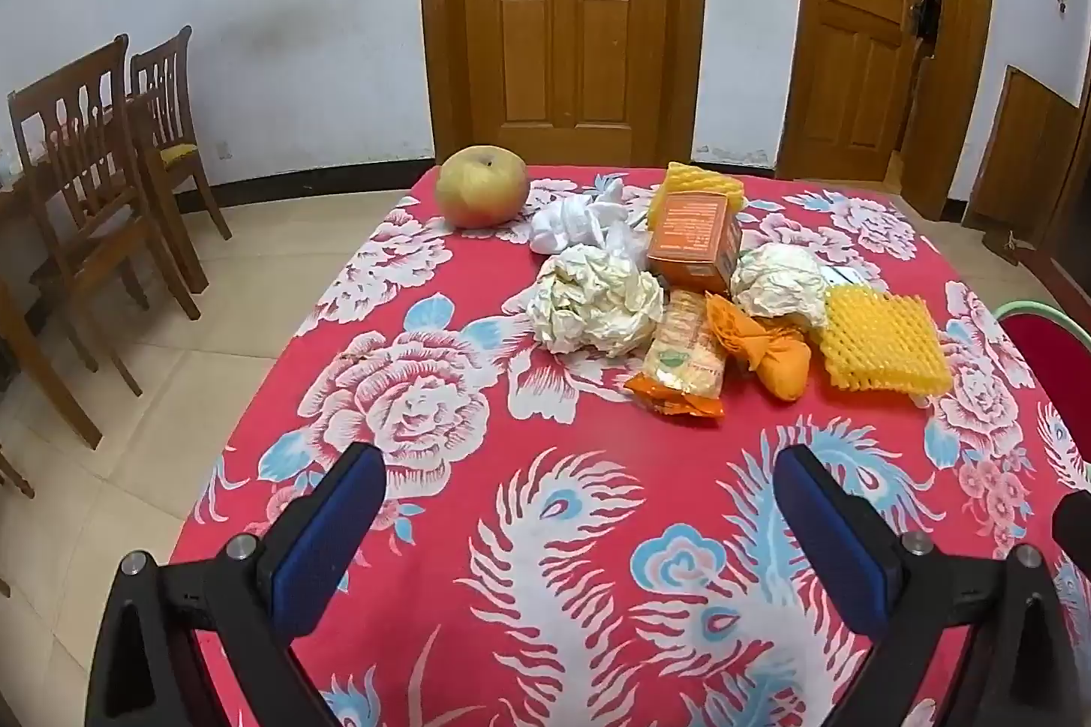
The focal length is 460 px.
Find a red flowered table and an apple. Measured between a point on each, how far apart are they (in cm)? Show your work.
Red flowered table: pixel (588, 568), depth ≈ 16.1 cm
Apple: pixel (480, 186), depth ≈ 32.9 cm
Gap across the image ≈ 21.0 cm
Depth gap = 32.9 - 16.1 = 16.8 cm
Straight-line distance = √(gap across the image² + depth gap²) = √(21.0² + 16.8²) = 26.9 cm
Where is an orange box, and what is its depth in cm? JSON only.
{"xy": [693, 241], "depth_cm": 26.4}
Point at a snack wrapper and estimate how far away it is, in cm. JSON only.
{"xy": [681, 361], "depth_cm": 22.1}
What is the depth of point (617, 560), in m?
0.164
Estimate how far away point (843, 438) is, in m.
0.206
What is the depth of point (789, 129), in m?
1.560
